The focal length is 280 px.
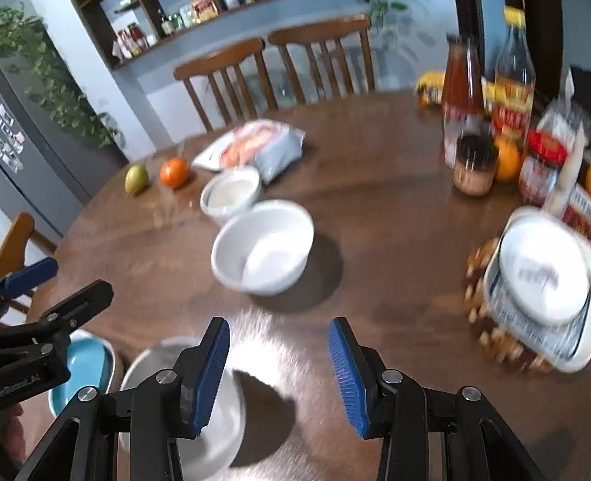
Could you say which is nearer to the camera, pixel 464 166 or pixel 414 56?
pixel 464 166

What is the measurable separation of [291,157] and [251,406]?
36.3 cm

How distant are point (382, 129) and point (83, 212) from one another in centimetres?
80.5

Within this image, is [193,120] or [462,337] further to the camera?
[193,120]

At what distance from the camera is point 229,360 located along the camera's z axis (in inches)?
10.64

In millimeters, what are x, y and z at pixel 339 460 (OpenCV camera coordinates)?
(41, 188, 182)

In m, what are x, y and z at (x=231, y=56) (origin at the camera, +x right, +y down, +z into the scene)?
(-0.266, -0.809, 0.994)

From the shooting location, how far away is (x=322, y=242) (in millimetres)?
340

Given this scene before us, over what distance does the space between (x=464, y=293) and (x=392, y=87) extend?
4.555ft

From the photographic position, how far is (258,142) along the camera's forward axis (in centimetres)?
42.0

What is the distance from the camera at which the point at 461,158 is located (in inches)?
11.51

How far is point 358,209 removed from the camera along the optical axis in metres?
0.359

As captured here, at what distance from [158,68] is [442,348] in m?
1.650

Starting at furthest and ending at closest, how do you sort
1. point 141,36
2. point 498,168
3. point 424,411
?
point 141,36 > point 498,168 > point 424,411

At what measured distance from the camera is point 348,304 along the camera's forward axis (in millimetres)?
279

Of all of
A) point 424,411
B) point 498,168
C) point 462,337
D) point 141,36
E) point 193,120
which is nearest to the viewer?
point 424,411

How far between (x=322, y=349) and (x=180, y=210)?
1.164ft

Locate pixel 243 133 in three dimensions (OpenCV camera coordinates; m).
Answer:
(-0.103, -0.220, 0.532)

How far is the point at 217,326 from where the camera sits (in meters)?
0.106

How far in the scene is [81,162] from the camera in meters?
1.101

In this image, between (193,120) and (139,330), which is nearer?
(139,330)

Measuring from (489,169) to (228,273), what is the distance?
1.123 feet

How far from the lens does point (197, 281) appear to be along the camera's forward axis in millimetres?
351
